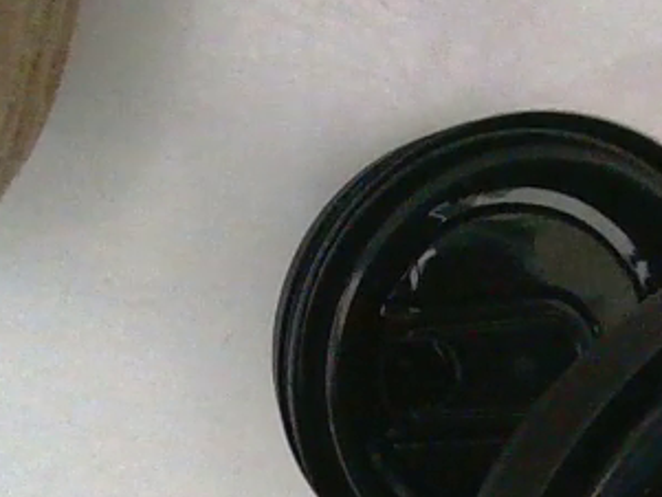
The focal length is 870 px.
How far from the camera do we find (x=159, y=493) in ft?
0.624

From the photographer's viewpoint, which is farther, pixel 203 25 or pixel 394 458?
pixel 203 25

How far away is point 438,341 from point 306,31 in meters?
0.070

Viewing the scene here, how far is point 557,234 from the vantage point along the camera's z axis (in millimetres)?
152

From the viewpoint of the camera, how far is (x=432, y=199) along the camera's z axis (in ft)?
0.477

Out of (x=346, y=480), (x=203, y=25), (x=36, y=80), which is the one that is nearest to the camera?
(x=36, y=80)

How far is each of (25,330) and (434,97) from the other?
9.6cm

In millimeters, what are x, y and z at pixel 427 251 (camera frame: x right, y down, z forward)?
(17, 1, 150)

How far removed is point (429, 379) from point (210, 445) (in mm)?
61

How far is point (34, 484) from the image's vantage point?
0.619 feet

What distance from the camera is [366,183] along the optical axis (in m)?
0.146

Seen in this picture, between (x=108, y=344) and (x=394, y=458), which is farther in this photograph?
(x=108, y=344)

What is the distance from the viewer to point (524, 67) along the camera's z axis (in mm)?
184

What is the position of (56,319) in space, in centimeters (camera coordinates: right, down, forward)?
(-5.5, 1.5, 18.5)

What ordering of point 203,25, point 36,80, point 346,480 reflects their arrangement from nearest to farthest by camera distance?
point 36,80 < point 346,480 < point 203,25

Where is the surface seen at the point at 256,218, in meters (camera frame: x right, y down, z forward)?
(-0.015, -0.006, 0.185)

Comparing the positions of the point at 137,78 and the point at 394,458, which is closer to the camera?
the point at 394,458

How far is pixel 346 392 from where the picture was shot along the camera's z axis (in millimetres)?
145

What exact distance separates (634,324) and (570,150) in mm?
65

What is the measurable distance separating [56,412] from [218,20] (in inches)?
3.39

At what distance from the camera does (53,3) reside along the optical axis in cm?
11.9

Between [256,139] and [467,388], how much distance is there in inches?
2.69

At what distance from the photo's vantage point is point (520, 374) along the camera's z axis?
0.498 feet
